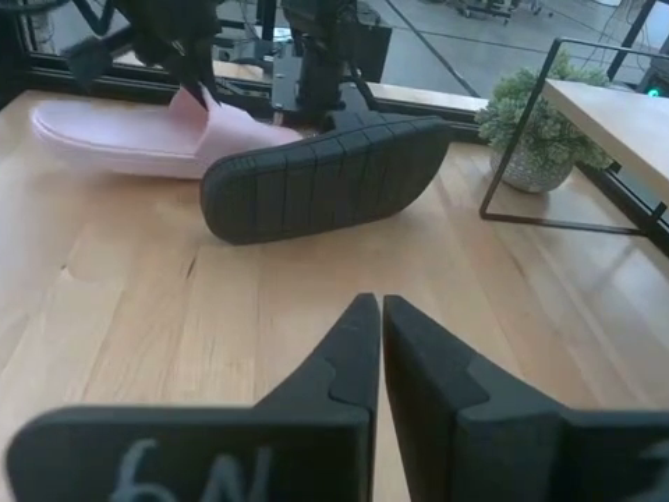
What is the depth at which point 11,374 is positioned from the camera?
0.254m

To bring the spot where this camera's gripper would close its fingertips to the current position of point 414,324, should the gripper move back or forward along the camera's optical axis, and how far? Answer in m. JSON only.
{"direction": "back", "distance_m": 0.021}

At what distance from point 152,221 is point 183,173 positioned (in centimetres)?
5.3

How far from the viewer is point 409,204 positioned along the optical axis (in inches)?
17.47

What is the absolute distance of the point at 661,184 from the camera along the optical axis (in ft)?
0.860

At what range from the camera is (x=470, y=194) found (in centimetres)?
51.1

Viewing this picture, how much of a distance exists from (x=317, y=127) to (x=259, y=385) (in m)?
0.380

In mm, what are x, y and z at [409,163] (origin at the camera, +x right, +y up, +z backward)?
(65, 76, -398)

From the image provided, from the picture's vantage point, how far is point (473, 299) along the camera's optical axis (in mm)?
372

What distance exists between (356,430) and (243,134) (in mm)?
396

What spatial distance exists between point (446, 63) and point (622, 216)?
292.3 centimetres

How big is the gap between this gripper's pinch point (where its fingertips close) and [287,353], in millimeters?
200

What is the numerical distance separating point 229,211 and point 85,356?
5.36 inches

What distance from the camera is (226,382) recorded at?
0.274 meters

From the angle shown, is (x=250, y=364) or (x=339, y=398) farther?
(x=250, y=364)

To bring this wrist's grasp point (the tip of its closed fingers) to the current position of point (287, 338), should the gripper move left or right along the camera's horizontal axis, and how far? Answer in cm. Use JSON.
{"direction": "left", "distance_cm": 4.2}

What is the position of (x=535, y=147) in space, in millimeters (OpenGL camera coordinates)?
(207, 106, -465)

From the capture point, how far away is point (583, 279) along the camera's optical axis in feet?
1.381

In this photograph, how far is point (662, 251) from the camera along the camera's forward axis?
1.598 ft

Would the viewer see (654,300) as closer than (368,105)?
Yes

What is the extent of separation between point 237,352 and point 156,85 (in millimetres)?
392

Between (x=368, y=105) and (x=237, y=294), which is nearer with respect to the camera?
(x=237, y=294)

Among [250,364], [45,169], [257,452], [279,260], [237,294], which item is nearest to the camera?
[257,452]

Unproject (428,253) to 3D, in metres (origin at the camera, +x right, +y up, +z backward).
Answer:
(0.085, -0.002, -0.412)

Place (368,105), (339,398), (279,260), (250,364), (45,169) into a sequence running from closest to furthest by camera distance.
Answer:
(339,398), (250,364), (279,260), (45,169), (368,105)

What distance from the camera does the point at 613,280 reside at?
42.7cm

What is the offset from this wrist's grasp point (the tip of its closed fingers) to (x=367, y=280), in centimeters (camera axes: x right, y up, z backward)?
(1.6, -0.6, -26.0)
